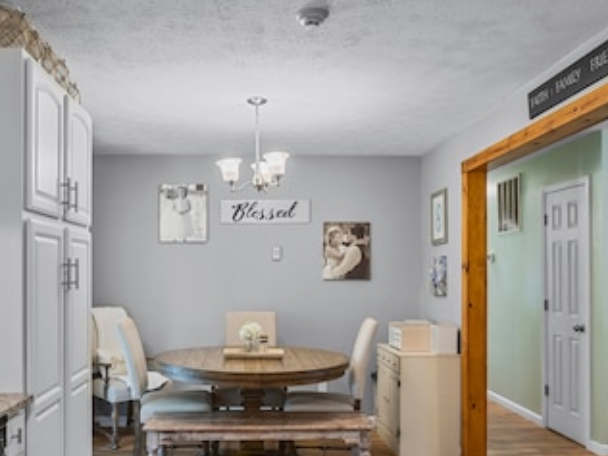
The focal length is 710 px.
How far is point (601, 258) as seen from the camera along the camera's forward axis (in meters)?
5.13

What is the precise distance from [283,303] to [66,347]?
11.5 ft

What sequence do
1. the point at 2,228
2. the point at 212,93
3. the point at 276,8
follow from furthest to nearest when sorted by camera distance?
the point at 212,93 → the point at 276,8 → the point at 2,228

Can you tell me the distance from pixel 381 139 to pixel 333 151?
569 mm

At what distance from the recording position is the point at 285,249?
249 inches

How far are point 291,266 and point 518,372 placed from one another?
2.27m

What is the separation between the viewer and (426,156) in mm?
6395

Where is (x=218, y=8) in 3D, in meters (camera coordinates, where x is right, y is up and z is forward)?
(-0.36, 0.91, 3.00)

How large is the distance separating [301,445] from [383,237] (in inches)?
82.8

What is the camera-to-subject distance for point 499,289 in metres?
6.89

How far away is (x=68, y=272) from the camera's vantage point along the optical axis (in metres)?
2.88

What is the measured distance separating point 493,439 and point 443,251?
1505 mm

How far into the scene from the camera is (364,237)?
6419 mm

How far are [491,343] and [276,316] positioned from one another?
2312mm

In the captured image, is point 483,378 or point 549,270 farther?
point 549,270

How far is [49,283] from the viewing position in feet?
8.67

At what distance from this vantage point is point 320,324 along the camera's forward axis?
20.7ft

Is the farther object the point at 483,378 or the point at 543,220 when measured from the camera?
the point at 543,220

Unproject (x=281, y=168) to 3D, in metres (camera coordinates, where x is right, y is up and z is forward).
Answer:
(-0.14, 0.36, 4.42)

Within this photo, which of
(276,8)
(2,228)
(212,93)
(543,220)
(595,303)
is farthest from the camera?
(543,220)

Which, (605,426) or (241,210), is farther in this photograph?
(241,210)

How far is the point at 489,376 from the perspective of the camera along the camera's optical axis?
281 inches

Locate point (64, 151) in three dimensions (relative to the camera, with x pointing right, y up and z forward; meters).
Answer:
(-0.98, 0.31, 2.90)
